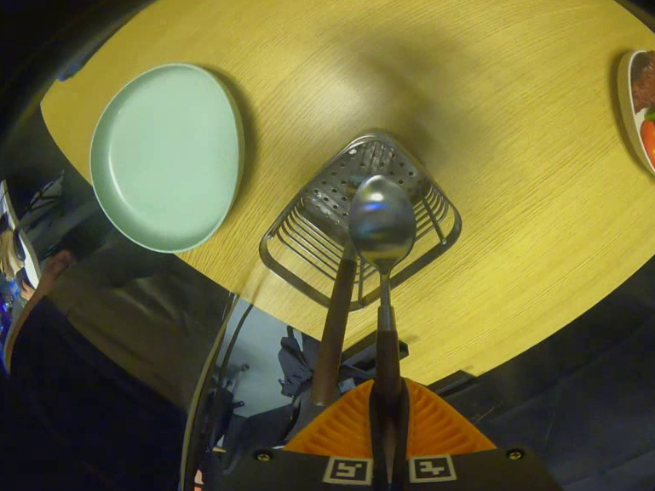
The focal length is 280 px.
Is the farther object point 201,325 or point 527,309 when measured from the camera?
point 201,325

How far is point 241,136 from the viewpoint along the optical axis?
0.641ft

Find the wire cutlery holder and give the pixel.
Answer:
[317,233]

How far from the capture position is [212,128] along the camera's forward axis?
21.0 cm

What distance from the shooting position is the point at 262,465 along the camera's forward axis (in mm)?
56

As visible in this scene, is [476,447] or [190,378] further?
[190,378]

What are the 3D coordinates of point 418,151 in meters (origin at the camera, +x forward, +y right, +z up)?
(0.200, 0.067, 0.087)

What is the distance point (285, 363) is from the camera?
2.681 feet

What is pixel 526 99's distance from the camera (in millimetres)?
150

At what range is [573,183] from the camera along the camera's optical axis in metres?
0.175

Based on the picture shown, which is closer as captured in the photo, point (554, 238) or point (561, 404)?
point (554, 238)

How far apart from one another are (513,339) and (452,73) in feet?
1.221

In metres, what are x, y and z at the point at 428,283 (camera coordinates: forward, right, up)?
(0.270, 0.102, -0.045)

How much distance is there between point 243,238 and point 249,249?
0.016 m

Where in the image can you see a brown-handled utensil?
[334,331]

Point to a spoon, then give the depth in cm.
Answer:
(382, 225), 15.5 cm

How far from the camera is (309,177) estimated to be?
0.756 ft

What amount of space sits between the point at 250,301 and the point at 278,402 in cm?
197.2

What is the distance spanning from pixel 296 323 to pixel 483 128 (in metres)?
0.316

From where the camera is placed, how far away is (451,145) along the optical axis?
0.190 meters
